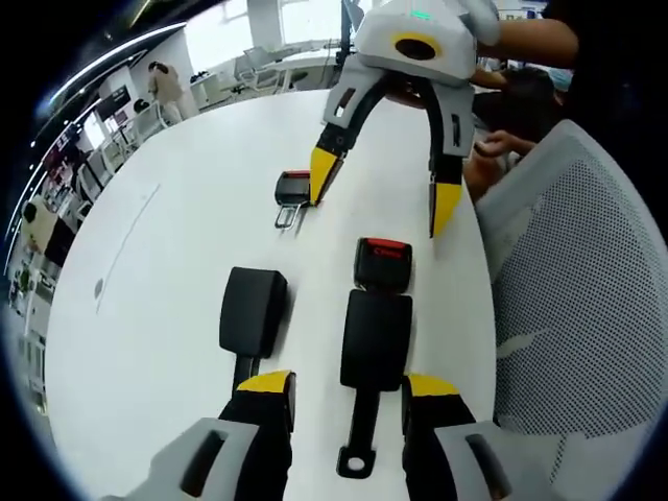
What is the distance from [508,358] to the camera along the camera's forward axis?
0.171 metres

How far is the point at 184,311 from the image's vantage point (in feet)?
0.645

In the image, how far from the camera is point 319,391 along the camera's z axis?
162 mm

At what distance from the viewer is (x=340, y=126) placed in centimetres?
14.2

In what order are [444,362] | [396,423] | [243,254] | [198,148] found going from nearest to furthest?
[396,423] → [444,362] → [243,254] → [198,148]

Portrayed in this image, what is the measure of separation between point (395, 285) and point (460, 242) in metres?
0.109

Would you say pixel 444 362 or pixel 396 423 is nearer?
pixel 396 423

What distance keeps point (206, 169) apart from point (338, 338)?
14.69 inches

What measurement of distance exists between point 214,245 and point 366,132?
31.6 cm

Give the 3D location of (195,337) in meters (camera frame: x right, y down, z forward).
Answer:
(-0.153, 0.073, 0.183)

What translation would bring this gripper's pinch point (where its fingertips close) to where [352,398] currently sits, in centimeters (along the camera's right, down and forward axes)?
(0.4, 4.9, 4.4)

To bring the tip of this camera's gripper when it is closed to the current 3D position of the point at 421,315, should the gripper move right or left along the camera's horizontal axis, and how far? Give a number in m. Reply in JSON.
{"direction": "right", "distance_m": 0.067}

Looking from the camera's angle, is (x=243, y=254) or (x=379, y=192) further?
(x=379, y=192)

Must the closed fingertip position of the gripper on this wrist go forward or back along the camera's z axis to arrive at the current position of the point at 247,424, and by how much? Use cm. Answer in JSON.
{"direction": "back", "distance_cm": 5.8}

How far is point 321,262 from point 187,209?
243mm

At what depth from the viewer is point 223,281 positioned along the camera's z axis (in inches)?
8.37

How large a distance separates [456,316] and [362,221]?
14.1 cm

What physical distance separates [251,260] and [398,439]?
8.90 inches

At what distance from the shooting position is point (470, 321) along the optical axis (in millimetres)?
184

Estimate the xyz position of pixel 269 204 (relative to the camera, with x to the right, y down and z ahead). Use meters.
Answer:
(-0.094, -0.080, 0.262)

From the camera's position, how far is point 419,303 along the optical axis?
0.644 feet

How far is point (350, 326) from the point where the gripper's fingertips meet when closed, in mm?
48

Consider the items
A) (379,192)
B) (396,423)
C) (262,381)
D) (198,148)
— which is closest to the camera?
(262,381)

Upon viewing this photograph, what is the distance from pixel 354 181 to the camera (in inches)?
10.89

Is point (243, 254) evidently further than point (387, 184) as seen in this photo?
No

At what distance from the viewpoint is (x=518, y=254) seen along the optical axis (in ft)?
0.629

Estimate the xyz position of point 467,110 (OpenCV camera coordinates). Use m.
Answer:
(0.090, -0.115, 0.113)
